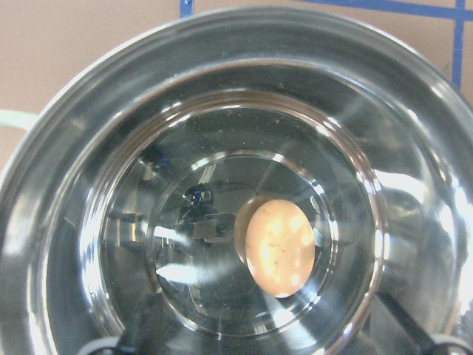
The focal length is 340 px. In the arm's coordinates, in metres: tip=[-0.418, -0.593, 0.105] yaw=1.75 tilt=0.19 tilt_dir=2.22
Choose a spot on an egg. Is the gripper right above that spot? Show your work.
Egg: at (279, 247)
Spot straight below the gripper: (237, 258)
Offset right in the picture ≈ 0.020 m
Offset up in the picture ≈ 0.016 m
Picture right, in the arm's axes = (cos(yaw), sin(yaw)) = (cos(1.75), sin(1.75)) = (-0.178, 0.984)
Picture up, in the arm's axes = (-sin(yaw), cos(yaw)) = (-0.984, -0.178)
Move = offset right * picture right + offset up * picture up = 0.020 * (-0.178, 0.984) + 0.016 * (-0.984, -0.178) = (-0.019, 0.017) m
Target = tip + move = (-0.418, -0.593) + (-0.019, 0.017) = (-0.437, -0.576) m
Distance to move = sqrt((-0.019)^2 + 0.017^2) = 0.025 m
Lined up (within 0.02 m)? 0.025 >= 0.02, so no
